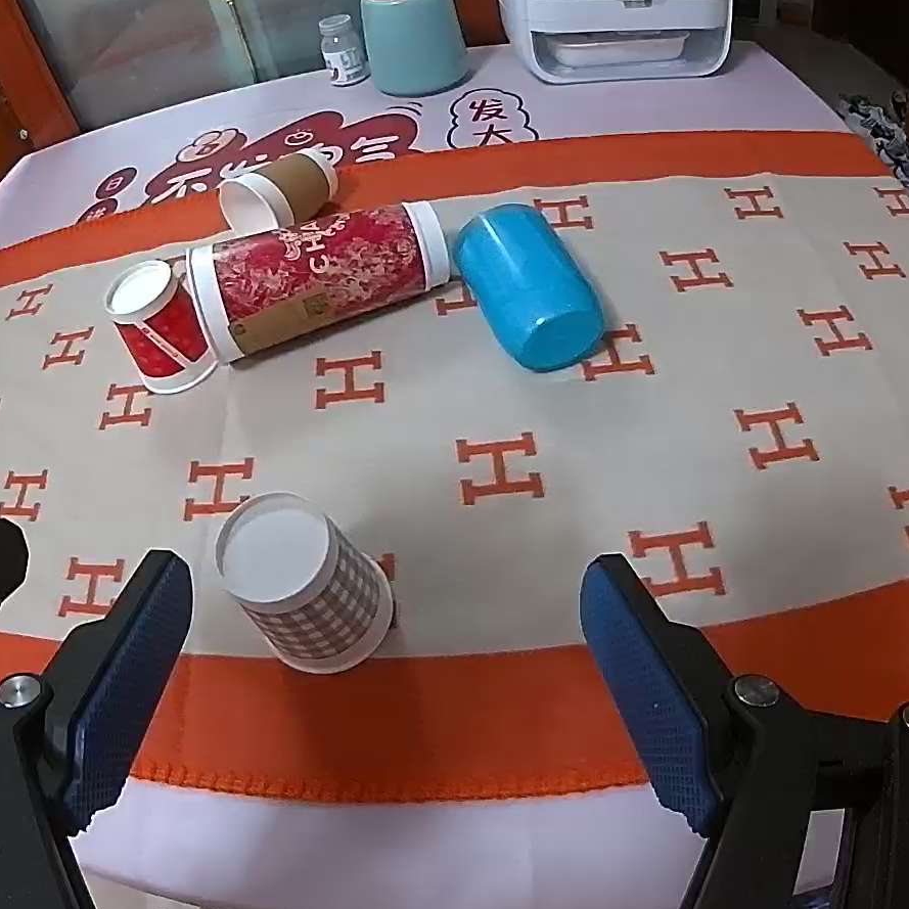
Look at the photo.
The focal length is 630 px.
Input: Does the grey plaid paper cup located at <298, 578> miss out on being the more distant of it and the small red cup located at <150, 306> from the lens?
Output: yes
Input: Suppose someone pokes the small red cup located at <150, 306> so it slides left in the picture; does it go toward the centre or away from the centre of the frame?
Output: away from the centre
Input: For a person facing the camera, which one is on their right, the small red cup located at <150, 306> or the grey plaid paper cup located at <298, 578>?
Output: the small red cup
